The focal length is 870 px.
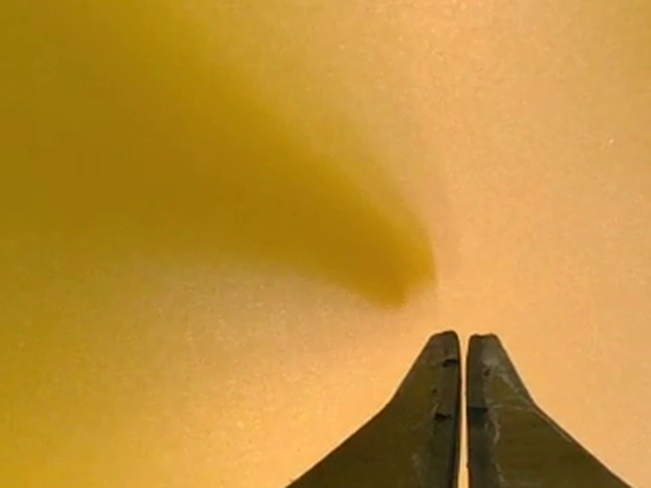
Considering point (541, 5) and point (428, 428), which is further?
point (541, 5)

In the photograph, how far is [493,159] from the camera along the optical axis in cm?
15.3

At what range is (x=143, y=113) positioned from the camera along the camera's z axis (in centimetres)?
13.6

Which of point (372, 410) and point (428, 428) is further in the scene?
point (372, 410)

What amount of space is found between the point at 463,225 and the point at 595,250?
0.101 ft

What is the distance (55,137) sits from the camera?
135mm

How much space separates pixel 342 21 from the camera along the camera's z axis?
0.443 feet

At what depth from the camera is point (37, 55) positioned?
12.9cm

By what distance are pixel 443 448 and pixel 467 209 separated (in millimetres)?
69

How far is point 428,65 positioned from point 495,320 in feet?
0.186

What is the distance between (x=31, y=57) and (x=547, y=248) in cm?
9.6

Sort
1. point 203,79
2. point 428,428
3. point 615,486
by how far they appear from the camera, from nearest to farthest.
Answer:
point 615,486, point 428,428, point 203,79

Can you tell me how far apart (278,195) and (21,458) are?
0.066m

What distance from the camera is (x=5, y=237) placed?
0.463 feet

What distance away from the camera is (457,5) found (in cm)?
13.7

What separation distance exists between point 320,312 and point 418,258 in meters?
0.021

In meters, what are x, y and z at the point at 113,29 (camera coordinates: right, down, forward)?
(-0.029, -0.030, 0.129)

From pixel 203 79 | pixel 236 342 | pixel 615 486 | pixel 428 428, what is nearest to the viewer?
pixel 615 486

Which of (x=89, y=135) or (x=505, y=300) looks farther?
(x=505, y=300)

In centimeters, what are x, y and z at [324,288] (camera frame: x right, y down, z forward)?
(0.1, 0.8, 15.9)

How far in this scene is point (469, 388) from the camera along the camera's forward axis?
12.0 centimetres

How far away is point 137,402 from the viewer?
16.2 centimetres

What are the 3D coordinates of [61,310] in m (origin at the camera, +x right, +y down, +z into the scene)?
(-0.042, 0.011, 0.150)
